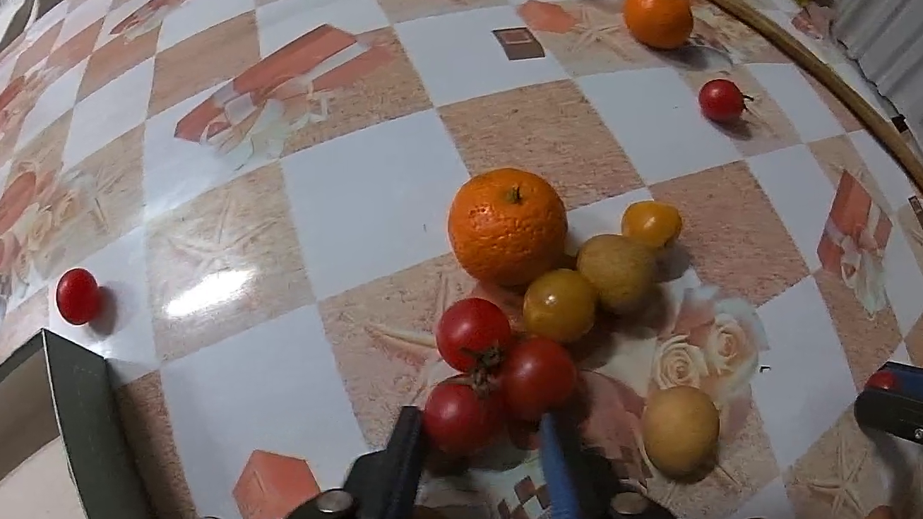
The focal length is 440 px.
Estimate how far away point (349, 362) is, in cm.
13.0
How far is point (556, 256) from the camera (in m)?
0.13
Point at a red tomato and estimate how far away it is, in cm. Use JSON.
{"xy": [472, 330], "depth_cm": 11.7}
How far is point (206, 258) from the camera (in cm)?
13.5
